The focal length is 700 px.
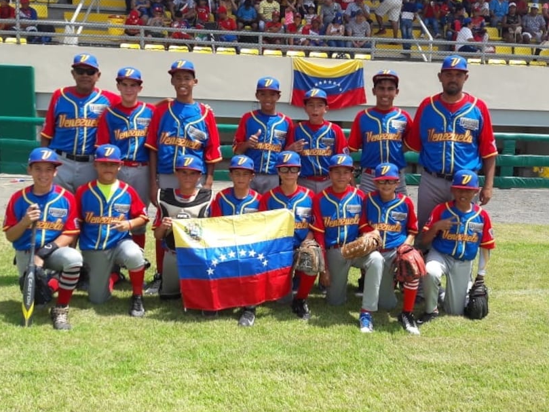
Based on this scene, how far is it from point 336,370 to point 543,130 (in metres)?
14.2

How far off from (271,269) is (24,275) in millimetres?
2002

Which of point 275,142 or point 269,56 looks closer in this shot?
point 275,142

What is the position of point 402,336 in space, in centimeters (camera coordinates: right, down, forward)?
(101, 104, 551)

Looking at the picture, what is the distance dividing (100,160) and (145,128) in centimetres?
71

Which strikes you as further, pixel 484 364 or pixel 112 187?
pixel 112 187

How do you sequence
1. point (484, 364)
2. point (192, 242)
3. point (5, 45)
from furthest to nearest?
point (5, 45)
point (192, 242)
point (484, 364)

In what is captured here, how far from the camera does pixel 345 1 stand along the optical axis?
59.8ft

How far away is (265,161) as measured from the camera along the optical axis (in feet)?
21.9

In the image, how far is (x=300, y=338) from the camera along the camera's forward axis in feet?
17.7

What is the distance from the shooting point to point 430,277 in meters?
5.79

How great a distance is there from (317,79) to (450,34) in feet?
15.0

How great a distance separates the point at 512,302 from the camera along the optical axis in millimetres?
6523

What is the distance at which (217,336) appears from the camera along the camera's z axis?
538 centimetres

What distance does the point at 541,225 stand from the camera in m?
10.4

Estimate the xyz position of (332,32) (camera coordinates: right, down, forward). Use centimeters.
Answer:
(141, -419, 1678)

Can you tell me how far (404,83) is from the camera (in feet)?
51.2

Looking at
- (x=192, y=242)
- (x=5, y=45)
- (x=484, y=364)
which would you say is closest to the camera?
(x=484, y=364)

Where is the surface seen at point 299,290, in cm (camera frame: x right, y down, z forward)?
(22, 73, 603)

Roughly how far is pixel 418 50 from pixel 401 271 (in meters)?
11.0

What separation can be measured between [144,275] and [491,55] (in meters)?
11.0

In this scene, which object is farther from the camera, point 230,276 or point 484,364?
point 230,276

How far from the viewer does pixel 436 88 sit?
15.7 m
